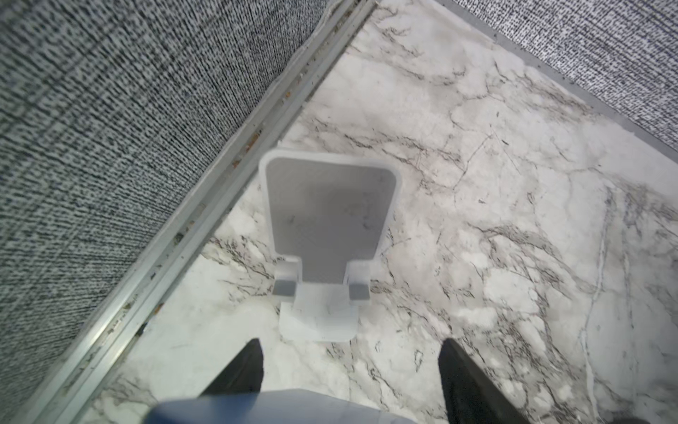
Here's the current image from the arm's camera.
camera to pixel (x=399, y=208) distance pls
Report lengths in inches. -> Approx. 9.3 inches
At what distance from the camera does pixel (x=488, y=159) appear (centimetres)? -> Approx. 25.8 centimetres
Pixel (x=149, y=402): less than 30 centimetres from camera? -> Yes
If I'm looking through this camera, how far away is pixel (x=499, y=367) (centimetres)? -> Approx. 21.9 centimetres
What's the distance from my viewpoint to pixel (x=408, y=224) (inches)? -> Approx. 9.2 inches
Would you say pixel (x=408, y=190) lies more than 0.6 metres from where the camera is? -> No
